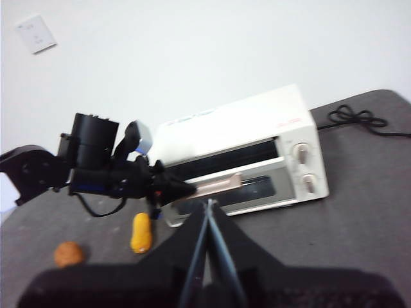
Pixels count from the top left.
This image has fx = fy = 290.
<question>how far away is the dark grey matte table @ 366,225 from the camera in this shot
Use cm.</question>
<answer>Its depth is about 54.2 centimetres.</answer>
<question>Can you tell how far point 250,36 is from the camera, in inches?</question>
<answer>It's 33.6 inches away.</answer>
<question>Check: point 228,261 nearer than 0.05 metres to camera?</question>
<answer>no</answer>
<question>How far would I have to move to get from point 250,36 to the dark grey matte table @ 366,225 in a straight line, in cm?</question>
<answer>Approximately 59.7 centimetres.</answer>
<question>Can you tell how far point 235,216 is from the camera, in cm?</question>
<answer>Estimated at 67.1 centimetres.</answer>
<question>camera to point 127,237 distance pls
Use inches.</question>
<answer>Roughly 29.2 inches from the viewpoint.</answer>
